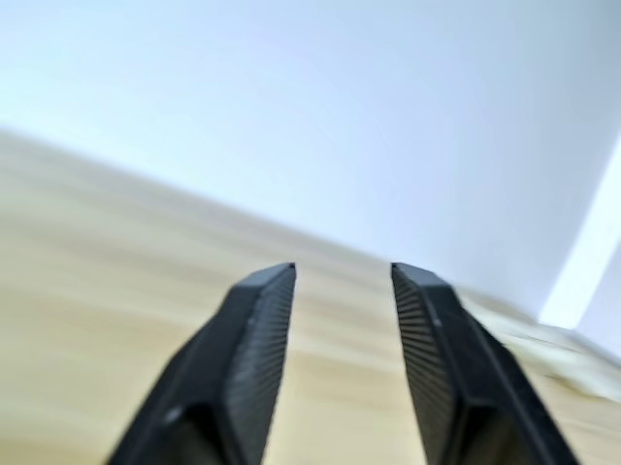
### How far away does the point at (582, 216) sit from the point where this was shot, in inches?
Roughly 30.1 inches.

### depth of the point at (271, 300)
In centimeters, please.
About 7.3 centimeters from the camera.

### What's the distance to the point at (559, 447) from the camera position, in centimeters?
Roughly 4.5 centimeters.

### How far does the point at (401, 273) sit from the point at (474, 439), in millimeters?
It's about 41 millimeters.

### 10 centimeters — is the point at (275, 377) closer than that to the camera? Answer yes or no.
Yes

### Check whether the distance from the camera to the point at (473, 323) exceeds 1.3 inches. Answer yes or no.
Yes

